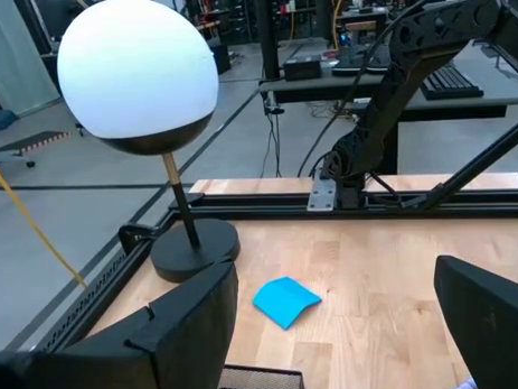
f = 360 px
<question>I need to line up with the blue notepad. How far sideways?</question>
<answer>Left 40 millimeters</answer>
<question>how far is the blue notepad in front of gripper along the direction its pointing</question>
<answer>359 millimeters</answer>
